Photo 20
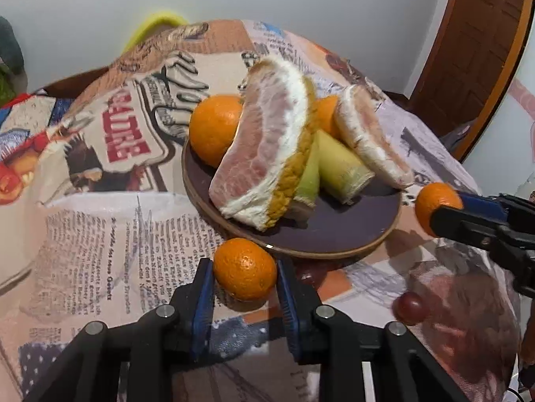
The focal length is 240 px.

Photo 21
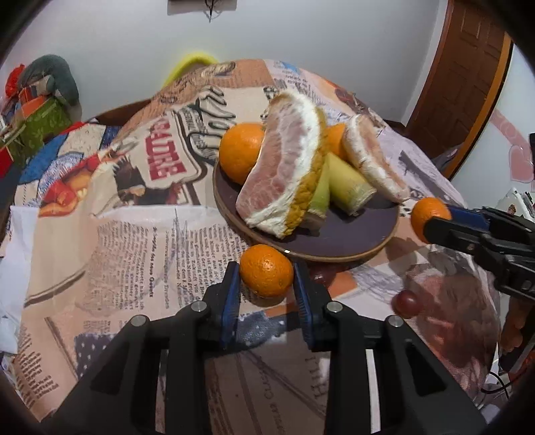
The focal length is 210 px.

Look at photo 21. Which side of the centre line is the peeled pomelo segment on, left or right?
Right

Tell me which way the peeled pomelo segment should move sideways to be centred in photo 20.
Left

